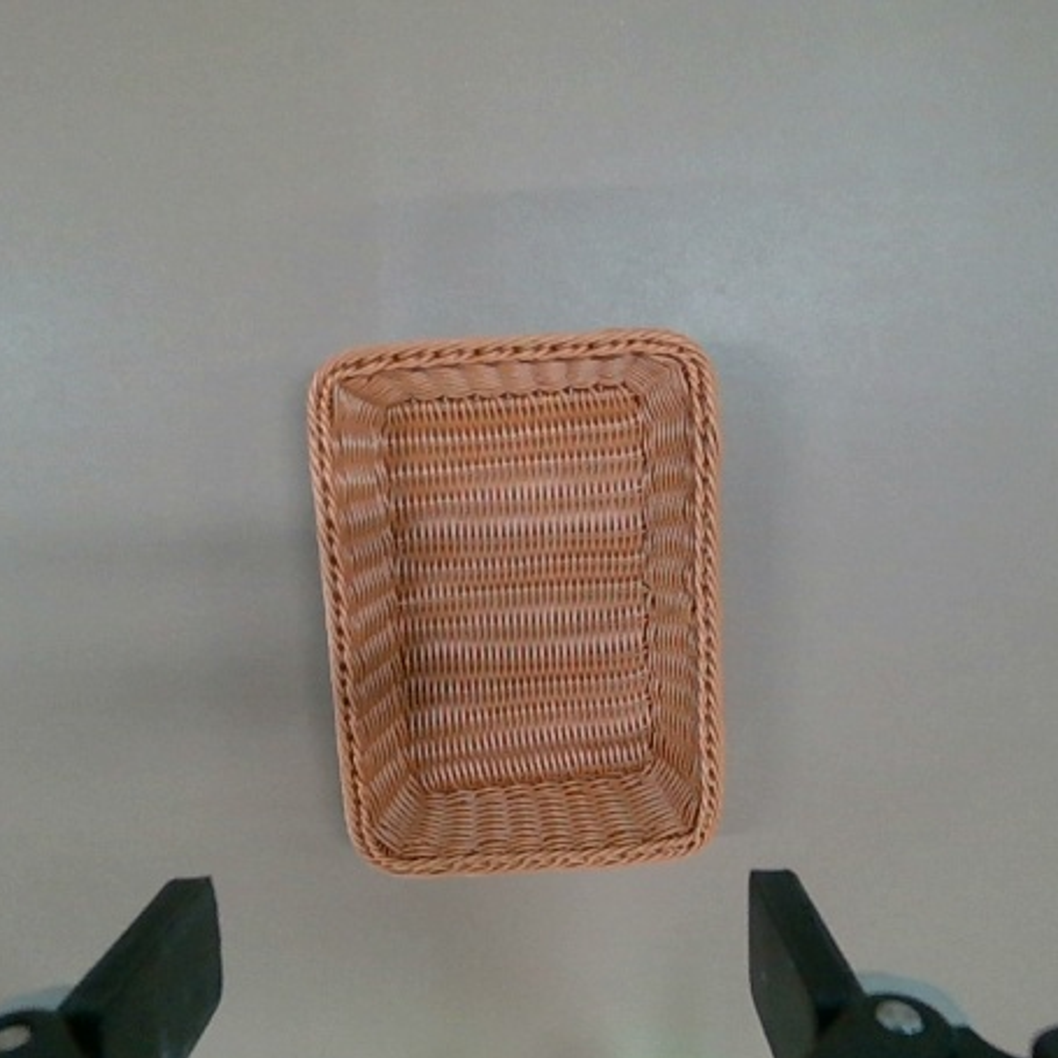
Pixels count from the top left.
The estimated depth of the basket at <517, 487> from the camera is 0.605 meters.
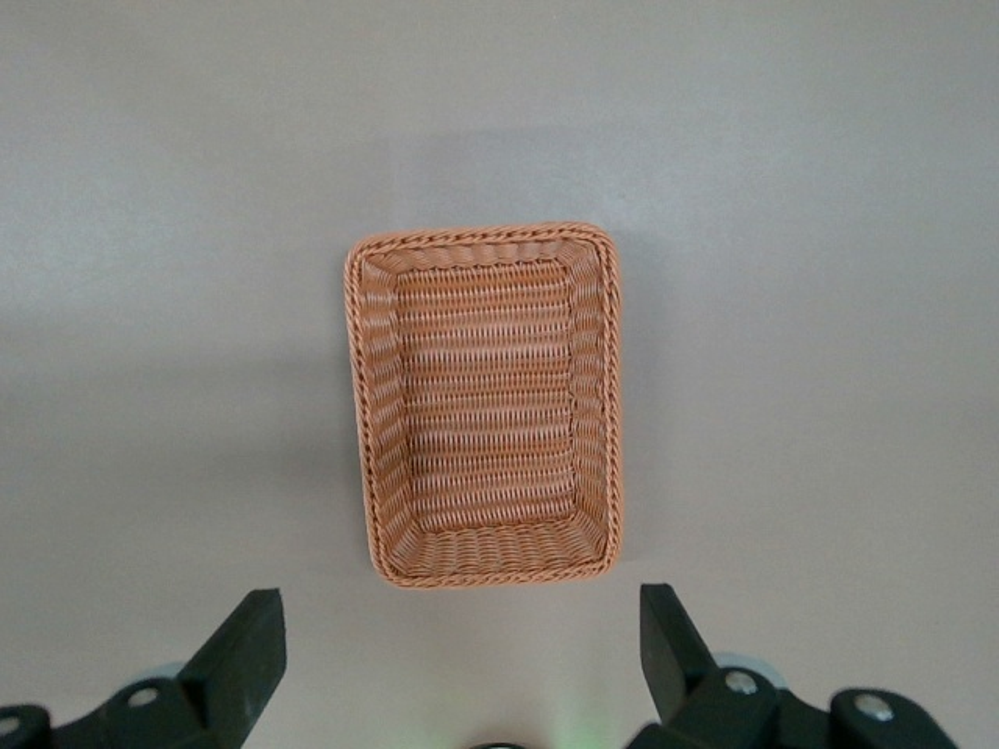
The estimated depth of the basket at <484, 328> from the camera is 0.606 meters.
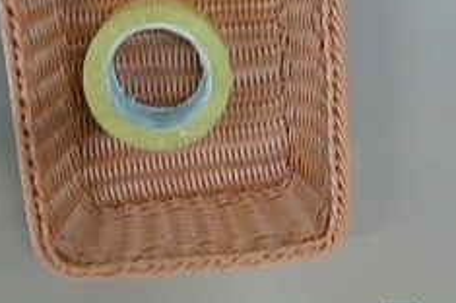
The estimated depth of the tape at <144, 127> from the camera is 0.587 meters.
